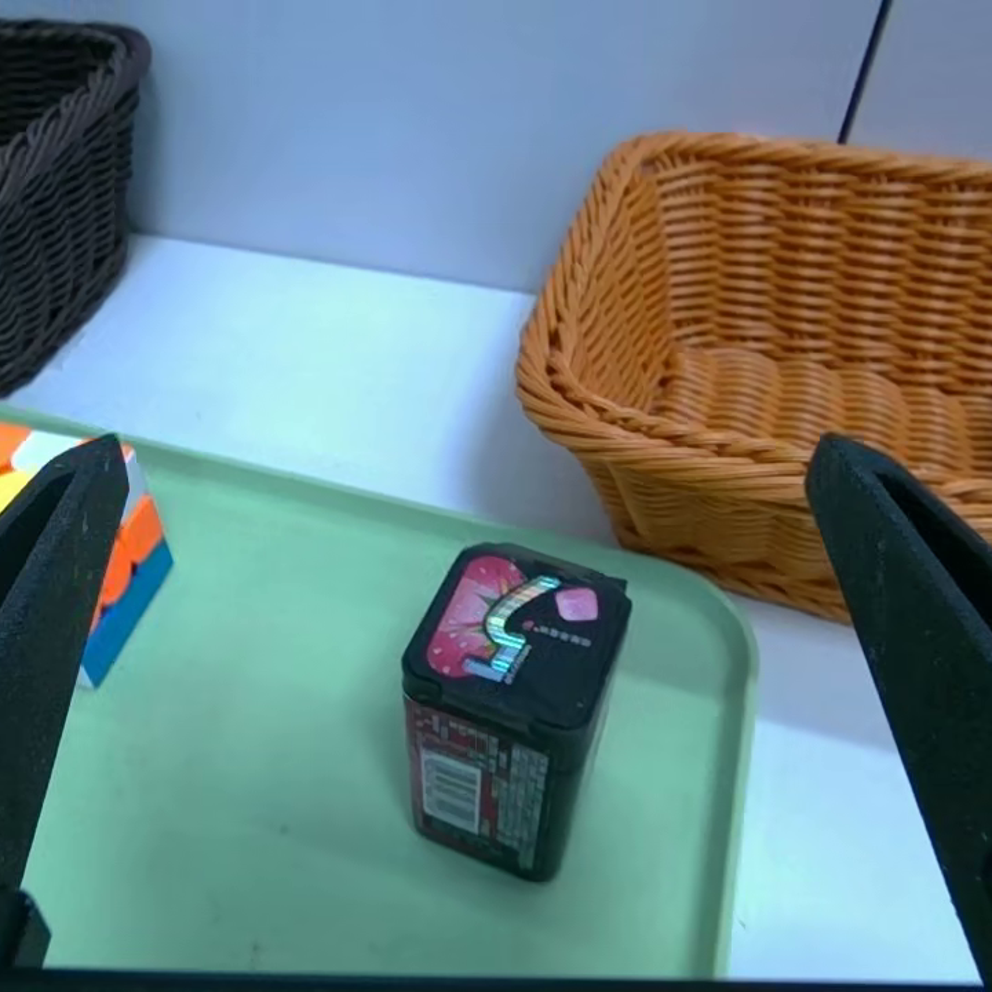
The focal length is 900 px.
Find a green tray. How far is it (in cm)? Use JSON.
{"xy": [229, 859], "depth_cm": 24.9}
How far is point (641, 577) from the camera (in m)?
0.31
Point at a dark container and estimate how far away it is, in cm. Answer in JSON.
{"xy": [517, 642], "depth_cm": 19.7}
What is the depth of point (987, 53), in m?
0.31
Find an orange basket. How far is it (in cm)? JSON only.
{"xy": [803, 287], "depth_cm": 36.1}
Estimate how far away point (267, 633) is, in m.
0.31
